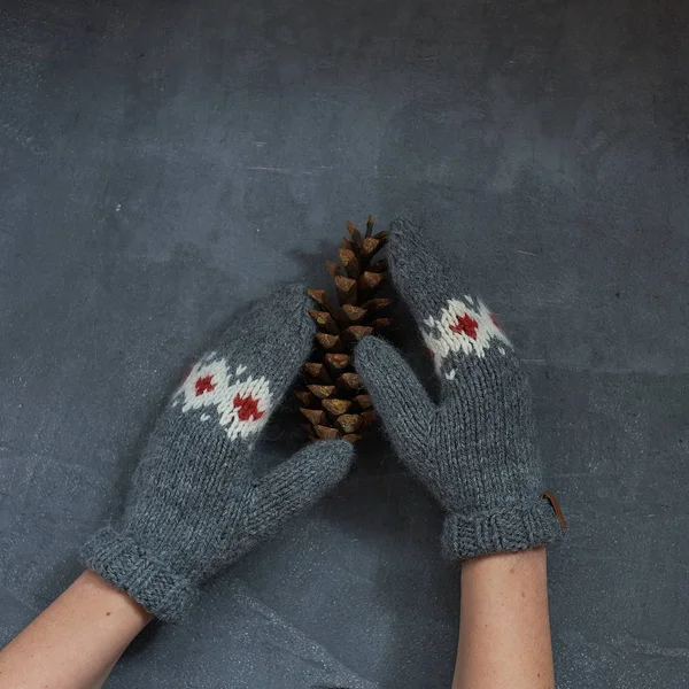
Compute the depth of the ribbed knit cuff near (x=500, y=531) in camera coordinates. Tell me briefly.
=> 0.828m.
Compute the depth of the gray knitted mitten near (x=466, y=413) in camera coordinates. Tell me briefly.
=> 0.854m.
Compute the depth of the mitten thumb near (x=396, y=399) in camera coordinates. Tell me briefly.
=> 0.856m.
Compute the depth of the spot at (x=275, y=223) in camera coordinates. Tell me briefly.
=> 0.926m.
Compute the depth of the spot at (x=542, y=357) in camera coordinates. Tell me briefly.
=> 0.916m.
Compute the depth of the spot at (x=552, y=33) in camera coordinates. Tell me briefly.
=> 0.935m.
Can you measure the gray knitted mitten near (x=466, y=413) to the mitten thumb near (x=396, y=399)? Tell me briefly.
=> About 0.051m apart.
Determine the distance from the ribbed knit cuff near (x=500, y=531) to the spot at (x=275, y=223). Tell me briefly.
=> Around 0.293m, point to point.
